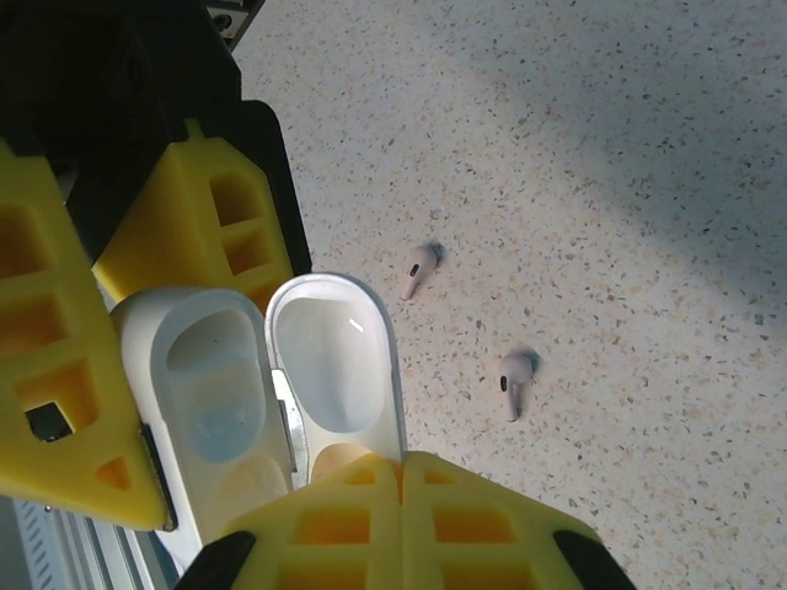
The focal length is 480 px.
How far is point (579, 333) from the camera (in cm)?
23.5
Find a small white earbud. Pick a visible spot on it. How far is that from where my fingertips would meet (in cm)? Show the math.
Where the fingertips would meet: pixel (402, 478), depth ~ 9.3 cm
Small white earbud: pixel (514, 365), depth ~ 23.7 cm
Forward = object depth - fingertip depth = 23.7 - 9.3 = 14.4 cm
Right of the fingertips ~ 5.7 cm
Down from the fingertips ~ -0.2 cm
Distance = sqrt(forward**2 + right**2 + down**2) = sqrt(14.4**2 + 5.7**2 + (-0.2)**2) = 15.5 cm
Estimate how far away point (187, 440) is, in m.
0.077
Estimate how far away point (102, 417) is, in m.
0.073
